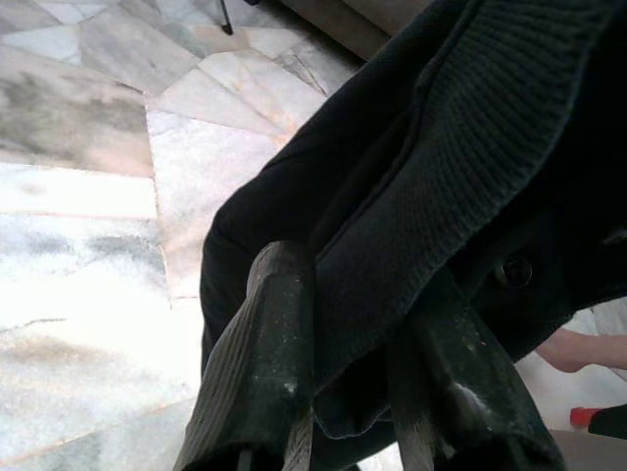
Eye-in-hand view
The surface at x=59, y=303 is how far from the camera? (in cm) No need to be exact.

I'd say 70 cm.

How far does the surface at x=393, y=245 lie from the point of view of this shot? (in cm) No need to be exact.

7 cm from the camera.

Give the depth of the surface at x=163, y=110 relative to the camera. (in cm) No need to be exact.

Looks like 103 cm.

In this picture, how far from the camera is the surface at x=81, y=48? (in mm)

1051 mm, roughly.

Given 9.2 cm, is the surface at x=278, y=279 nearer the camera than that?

yes

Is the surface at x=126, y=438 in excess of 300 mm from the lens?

yes

